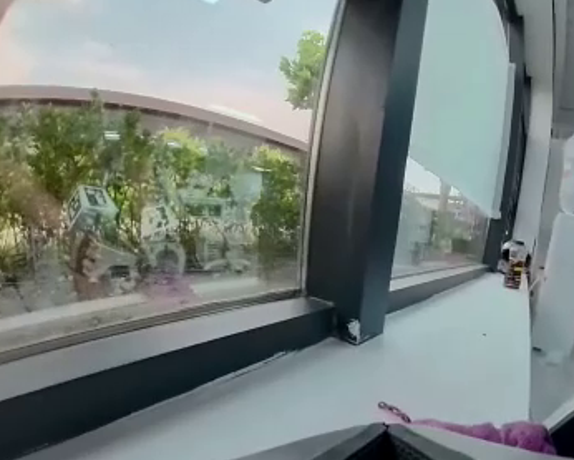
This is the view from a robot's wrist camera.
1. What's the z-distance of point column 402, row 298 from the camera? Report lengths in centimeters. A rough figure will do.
It's roughly 49 cm from the lens.
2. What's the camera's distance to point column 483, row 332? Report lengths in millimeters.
Close to 356 mm.
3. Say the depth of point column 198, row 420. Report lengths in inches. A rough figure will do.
Estimated at 7 in.
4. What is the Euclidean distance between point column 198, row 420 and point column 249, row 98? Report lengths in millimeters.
It's about 376 mm.
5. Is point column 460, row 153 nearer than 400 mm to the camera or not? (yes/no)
No.
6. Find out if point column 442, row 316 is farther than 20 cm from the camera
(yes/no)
Yes.
